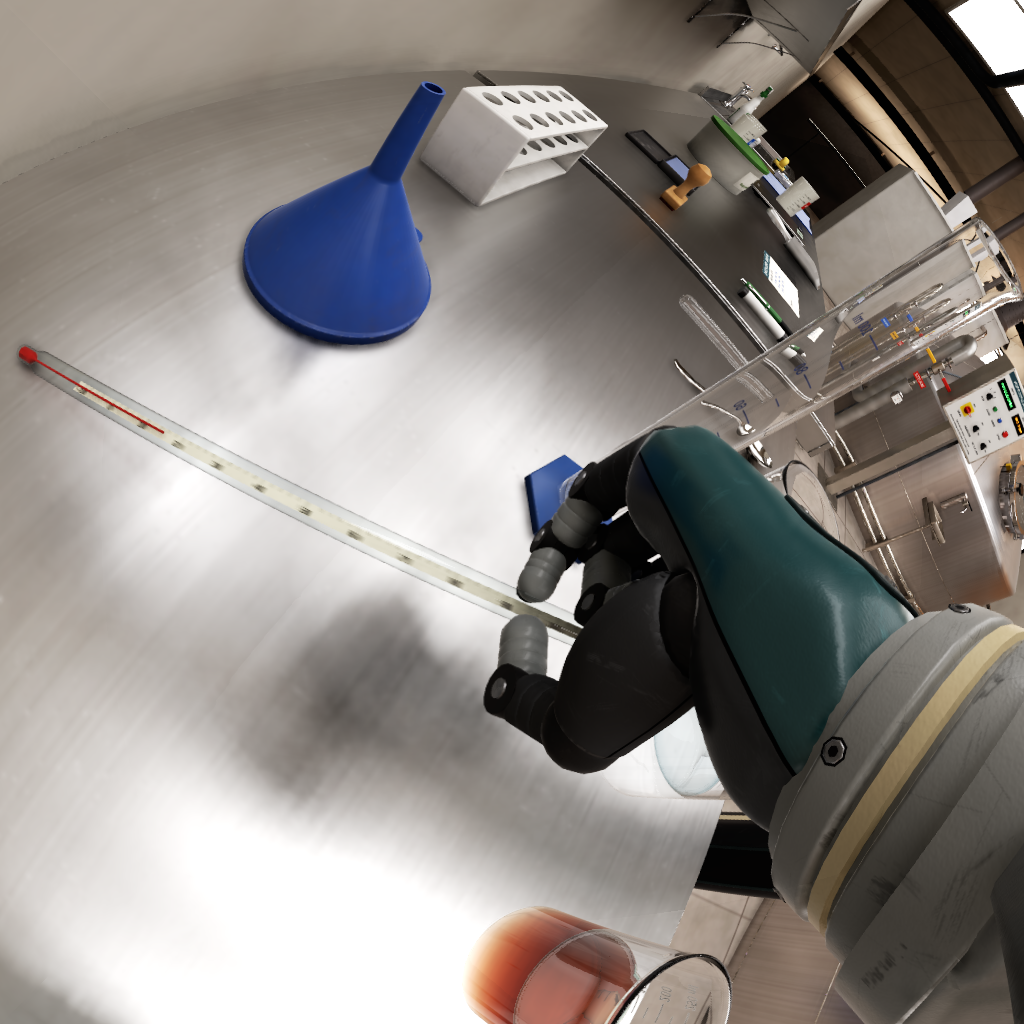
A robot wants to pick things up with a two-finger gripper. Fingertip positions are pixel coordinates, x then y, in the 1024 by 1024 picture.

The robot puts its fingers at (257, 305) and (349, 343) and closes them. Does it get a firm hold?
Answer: No

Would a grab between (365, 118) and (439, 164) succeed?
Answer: Yes

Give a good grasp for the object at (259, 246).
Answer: [[350, 121], [447, 169]]

